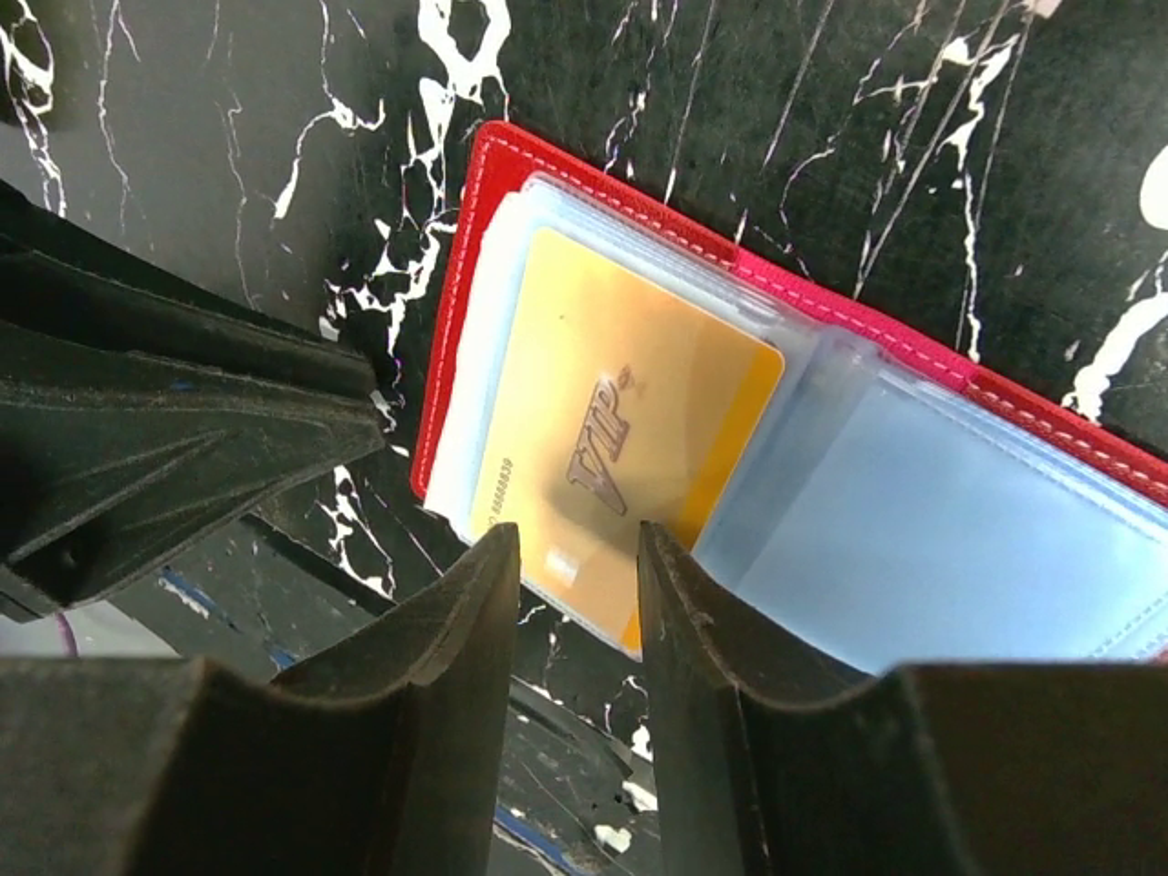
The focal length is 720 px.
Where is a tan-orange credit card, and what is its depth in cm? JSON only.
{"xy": [634, 396], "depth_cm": 13.9}
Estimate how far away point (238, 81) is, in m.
0.170
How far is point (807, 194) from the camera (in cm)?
11.8
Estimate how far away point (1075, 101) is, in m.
0.096
